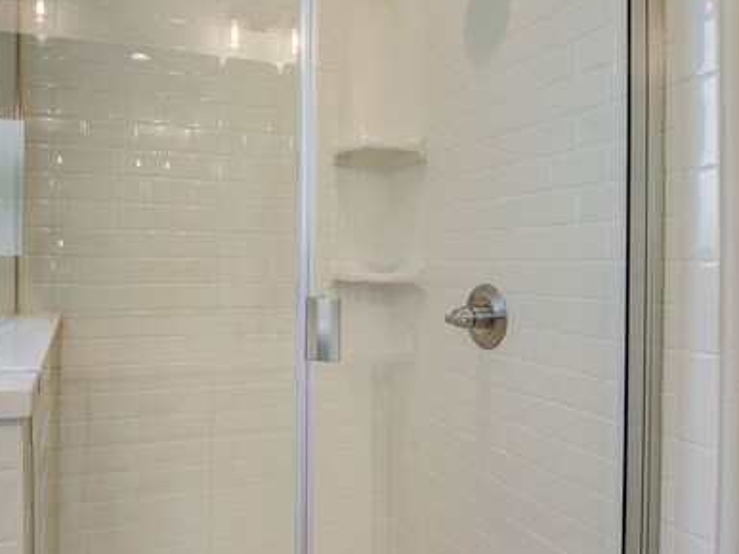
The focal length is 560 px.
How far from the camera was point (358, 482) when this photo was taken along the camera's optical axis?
1.62 metres

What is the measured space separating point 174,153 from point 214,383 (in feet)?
2.13

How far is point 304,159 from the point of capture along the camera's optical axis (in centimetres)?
148

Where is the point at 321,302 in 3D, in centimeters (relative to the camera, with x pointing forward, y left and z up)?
(142, 13, -7)

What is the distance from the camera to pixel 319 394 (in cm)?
155

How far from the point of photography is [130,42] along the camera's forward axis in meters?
1.44

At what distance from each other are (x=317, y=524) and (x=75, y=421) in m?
0.72

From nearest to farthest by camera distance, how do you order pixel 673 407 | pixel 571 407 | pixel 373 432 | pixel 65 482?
1. pixel 673 407
2. pixel 571 407
3. pixel 65 482
4. pixel 373 432

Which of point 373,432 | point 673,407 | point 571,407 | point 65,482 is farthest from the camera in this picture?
point 373,432

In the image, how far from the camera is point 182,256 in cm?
150

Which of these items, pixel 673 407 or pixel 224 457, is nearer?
pixel 673 407

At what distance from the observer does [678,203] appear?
905 millimetres

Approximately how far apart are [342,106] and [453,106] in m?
0.30

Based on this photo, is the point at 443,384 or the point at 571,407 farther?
the point at 443,384

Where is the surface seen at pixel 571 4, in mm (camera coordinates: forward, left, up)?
(1129, -379, 524)

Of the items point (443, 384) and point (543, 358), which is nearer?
point (543, 358)

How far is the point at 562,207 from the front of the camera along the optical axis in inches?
45.7

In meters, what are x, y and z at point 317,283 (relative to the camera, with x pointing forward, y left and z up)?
(1.43, 0.14, -0.02)

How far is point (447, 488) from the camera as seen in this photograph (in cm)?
148

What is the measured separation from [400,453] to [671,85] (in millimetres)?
1126

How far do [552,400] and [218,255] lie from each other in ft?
3.01

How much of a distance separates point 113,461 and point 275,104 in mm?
1083

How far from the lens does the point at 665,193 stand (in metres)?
0.93
